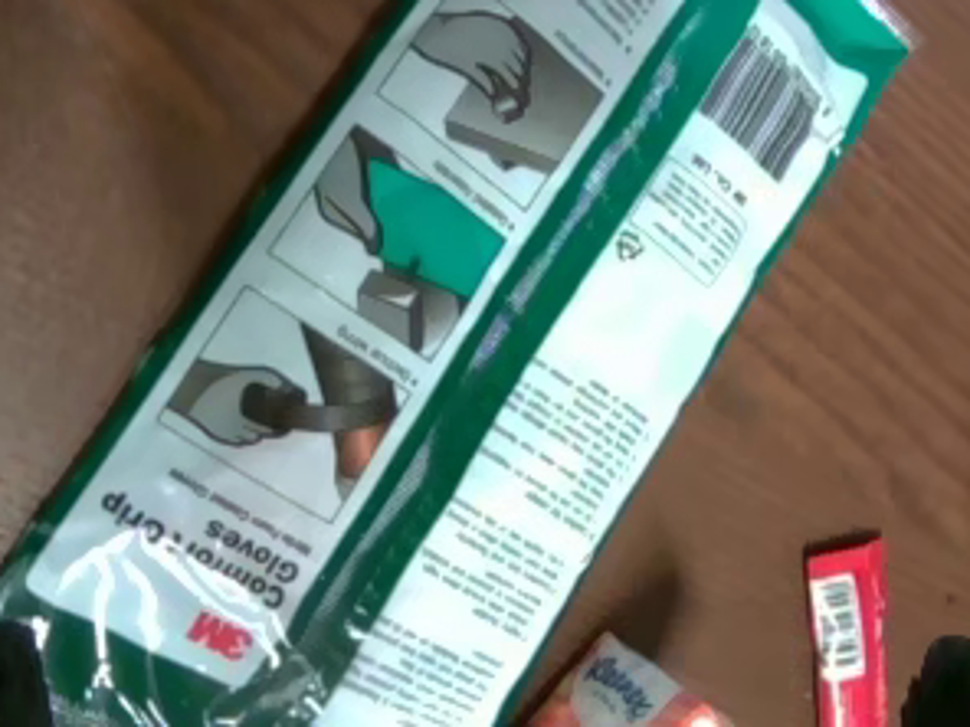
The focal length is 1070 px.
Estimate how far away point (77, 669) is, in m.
0.252
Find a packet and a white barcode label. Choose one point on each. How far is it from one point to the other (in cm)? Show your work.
Packet: pixel (312, 541), depth ≈ 26.6 cm
White barcode label: pixel (837, 597), depth ≈ 34.0 cm
Gap across the image ≈ 16.0 cm
Depth gap = 34.0 - 26.6 = 7.4 cm
Distance = sqrt(gap across the image^2 + depth gap^2) = sqrt(16.0^2 + 7.4^2) = 17.6 cm
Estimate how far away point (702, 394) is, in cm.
32.3
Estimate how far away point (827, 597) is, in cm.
34.0
